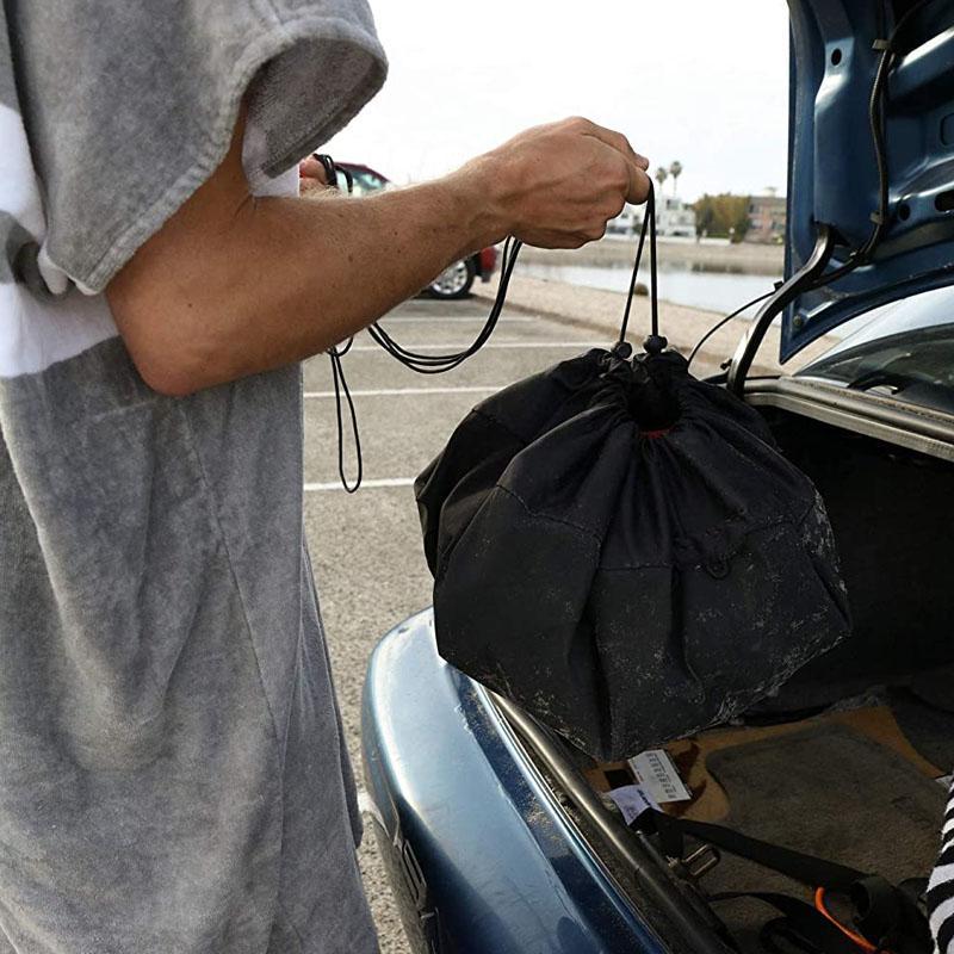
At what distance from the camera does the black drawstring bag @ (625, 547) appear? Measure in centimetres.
Roughly 125 centimeters.
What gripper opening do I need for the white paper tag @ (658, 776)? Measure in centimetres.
Roughly 5 centimeters.
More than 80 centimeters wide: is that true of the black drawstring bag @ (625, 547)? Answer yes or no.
No.
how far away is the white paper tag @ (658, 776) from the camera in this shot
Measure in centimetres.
Roughly 174 centimeters.
